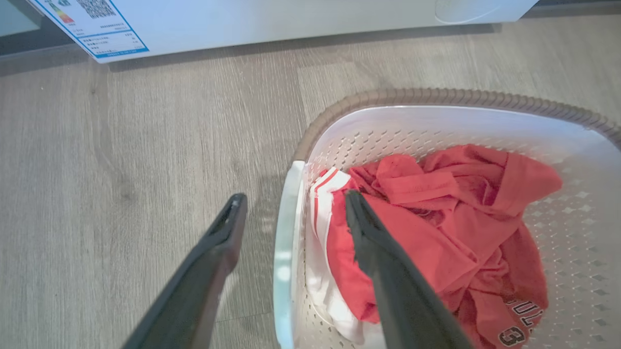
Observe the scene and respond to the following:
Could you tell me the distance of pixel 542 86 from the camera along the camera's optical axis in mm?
388

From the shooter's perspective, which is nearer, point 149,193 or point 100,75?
point 149,193

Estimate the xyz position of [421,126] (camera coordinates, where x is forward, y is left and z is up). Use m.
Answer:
(0.221, -0.098, 0.042)

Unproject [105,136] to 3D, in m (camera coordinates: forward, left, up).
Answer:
(0.317, 0.273, 0.050)

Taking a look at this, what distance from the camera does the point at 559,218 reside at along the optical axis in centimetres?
24.9

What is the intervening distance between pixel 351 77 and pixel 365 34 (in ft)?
0.247

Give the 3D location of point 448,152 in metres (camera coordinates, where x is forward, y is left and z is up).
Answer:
(0.257, -0.141, 0.023)

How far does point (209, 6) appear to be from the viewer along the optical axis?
253 mm

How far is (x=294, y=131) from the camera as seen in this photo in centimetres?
33.6

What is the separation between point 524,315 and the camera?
0.258 m

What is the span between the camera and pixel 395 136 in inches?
9.27

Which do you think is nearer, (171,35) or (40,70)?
(171,35)

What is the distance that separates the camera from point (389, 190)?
0.253 m

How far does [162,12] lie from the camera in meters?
0.249

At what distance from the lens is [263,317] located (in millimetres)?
287

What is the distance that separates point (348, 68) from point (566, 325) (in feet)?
1.235

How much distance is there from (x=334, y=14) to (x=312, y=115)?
124 millimetres

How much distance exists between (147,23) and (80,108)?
0.561 feet

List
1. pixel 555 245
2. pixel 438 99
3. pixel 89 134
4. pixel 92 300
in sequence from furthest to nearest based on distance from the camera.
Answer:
pixel 89 134, pixel 92 300, pixel 555 245, pixel 438 99

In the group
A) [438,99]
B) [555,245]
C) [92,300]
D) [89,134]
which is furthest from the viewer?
[89,134]

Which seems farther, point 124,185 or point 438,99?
point 124,185

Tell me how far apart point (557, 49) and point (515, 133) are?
35.3cm

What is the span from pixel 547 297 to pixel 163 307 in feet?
1.174
